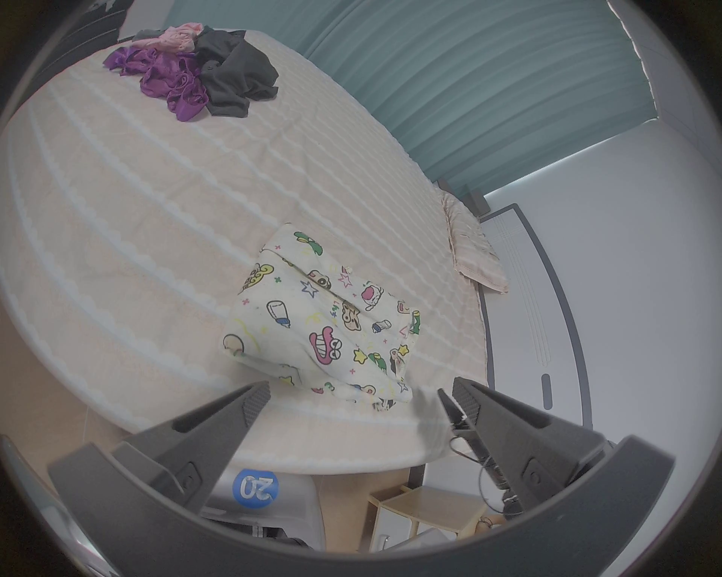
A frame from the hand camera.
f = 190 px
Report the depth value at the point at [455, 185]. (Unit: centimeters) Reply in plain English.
The camera is separated from the point at [455, 185] by 149.7 centimeters.

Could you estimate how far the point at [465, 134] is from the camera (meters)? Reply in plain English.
The range from the camera to the point at [465, 134] is 1.079 meters.

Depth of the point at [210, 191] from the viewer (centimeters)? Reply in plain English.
Measured from the camera, the point at [210, 191] is 21.8 centimeters away.

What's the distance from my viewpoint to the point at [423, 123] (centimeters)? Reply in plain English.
The point at [423, 123] is at a depth of 107.8 centimeters.

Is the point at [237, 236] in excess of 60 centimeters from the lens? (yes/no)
no

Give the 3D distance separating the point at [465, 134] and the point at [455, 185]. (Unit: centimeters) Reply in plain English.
The direct distance between the point at [465, 134] and the point at [455, 185] works out to 47.3 centimeters.

